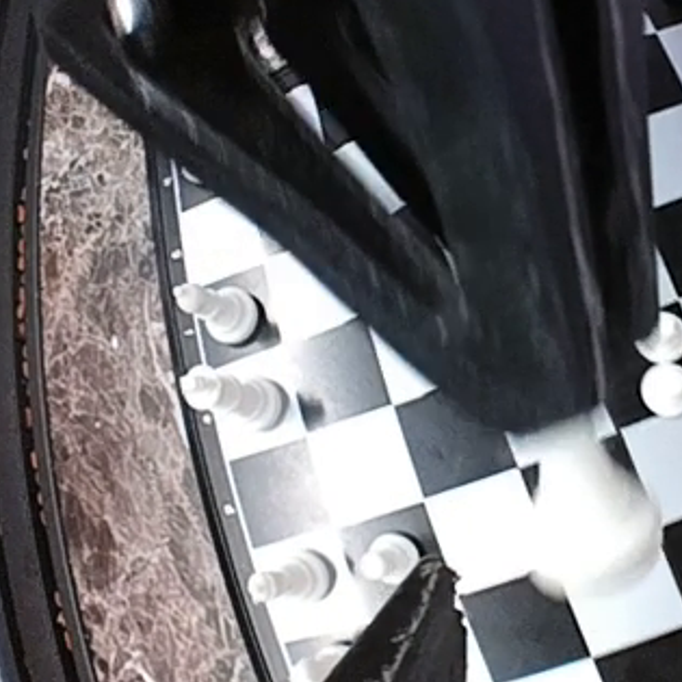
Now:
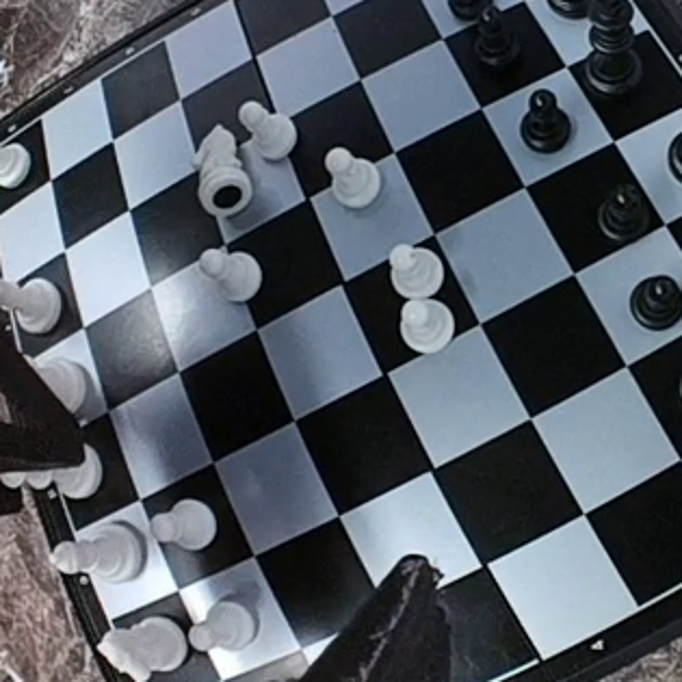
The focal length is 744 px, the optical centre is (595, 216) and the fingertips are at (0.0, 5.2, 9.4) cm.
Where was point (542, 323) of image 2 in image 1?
out of view
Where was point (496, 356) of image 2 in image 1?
out of view
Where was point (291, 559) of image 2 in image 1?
[497, 603]
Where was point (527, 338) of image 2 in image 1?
out of view
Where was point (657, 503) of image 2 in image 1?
out of view
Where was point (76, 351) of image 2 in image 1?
[272, 368]
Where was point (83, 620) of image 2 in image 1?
[250, 639]
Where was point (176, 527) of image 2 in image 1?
[374, 560]
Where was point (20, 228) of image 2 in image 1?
[210, 229]
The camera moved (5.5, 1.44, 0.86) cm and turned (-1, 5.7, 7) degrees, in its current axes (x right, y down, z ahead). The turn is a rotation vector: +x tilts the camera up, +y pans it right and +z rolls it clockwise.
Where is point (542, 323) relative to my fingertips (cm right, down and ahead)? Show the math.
Match in image 1: out of view, so can't triangulate
Estimated depth ≈ 21.6 cm
Right of the camera = (x - centre x) × depth / focal length = (542 - 595) × 21.6 / 744 = -1.5 cm
Down from the camera = (y - centre y) × depth / focal length = (323 - 216) × 21.6 / 744 = 3.1 cm
Offset = (right, down, depth) - fingertips = (-1.5, 3.1, 21.6) - (0.0, 5.2, 9.4) = (-1.5, -2.1, 12.2) cm
Between the fingers? no
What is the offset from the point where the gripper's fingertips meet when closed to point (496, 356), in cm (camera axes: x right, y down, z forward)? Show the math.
Match in image 1: out of view, so can't triangulate
Estimated depth ≈ 21.3 cm
Right of the camera = (x - centre x) × depth / focal length = (496 - 595) × 21.3 / 744 = -2.8 cm
Down from the camera = (y - centre y) × depth / focal length = (356 - 216) × 21.3 / 744 = 4.0 cm
Offset = (right, down, depth) - fingertips = (-2.8, 4.0, 21.3) - (0.0, 5.2, 9.4) = (-2.8, -1.2, 11.9) cm
Between the fingers? no
